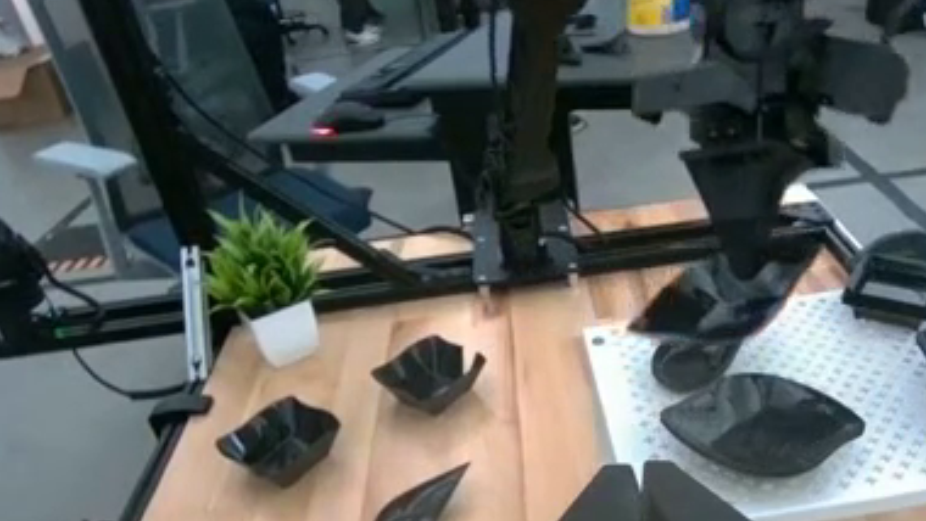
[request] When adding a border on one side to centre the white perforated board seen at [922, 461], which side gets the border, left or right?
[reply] right
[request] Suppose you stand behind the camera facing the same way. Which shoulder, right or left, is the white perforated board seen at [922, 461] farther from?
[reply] left
